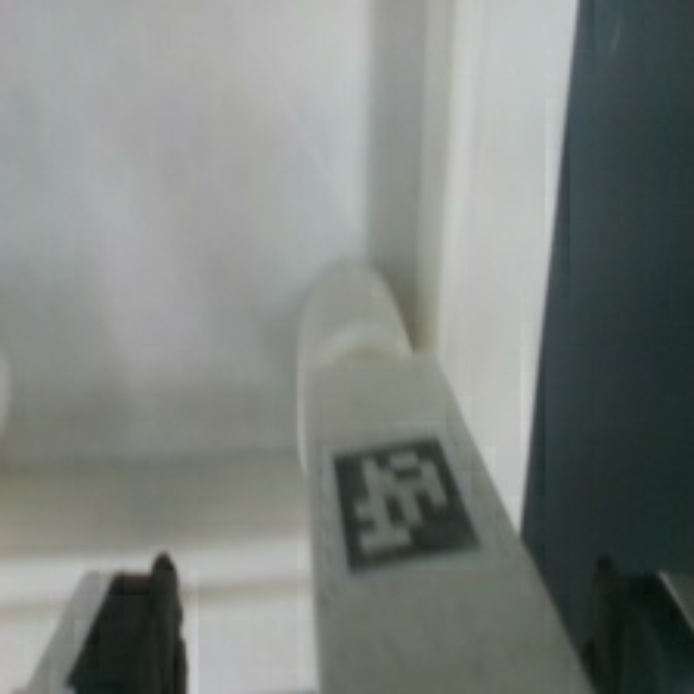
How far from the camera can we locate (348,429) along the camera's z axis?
0.331 feet

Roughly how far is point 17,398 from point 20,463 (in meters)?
0.012

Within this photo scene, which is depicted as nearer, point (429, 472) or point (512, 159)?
point (429, 472)

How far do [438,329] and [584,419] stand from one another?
0.076 m

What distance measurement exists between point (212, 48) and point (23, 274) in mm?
65

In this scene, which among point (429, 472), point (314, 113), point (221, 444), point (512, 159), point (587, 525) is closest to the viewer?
point (429, 472)

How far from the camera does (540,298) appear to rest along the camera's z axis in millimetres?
122

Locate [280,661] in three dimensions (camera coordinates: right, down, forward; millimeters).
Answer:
(-21, 52, 141)

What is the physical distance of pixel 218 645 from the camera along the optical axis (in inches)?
5.40

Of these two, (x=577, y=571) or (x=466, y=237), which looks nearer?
(x=466, y=237)

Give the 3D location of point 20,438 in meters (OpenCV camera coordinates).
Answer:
(-0.100, 0.016, 0.147)

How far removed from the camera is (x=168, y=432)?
0.152 m

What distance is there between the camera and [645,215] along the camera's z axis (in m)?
0.153

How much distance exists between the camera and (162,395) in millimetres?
149

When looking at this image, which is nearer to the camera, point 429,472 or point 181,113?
point 429,472

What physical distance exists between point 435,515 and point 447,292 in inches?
1.68

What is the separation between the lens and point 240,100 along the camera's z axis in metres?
0.132

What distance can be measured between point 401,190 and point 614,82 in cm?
6.4

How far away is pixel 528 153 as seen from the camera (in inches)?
4.47

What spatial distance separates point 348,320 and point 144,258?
0.200ft

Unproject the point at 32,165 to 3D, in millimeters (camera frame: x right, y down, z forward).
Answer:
(-85, -26, 131)

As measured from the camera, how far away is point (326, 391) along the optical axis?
0.358 feet

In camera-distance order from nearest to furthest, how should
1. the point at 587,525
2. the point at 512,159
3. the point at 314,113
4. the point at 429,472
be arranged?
the point at 429,472
the point at 512,159
the point at 314,113
the point at 587,525
